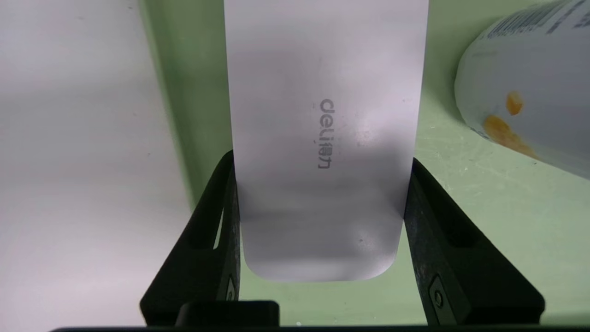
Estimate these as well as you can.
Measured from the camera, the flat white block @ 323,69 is 9.9 centimeters away.
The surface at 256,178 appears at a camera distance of 11.2 centimeters.
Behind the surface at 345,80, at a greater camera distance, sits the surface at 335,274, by 3.0 centimeters.
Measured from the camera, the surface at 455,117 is 13.1 centimeters away.
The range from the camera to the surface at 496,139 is 10.5 centimeters.
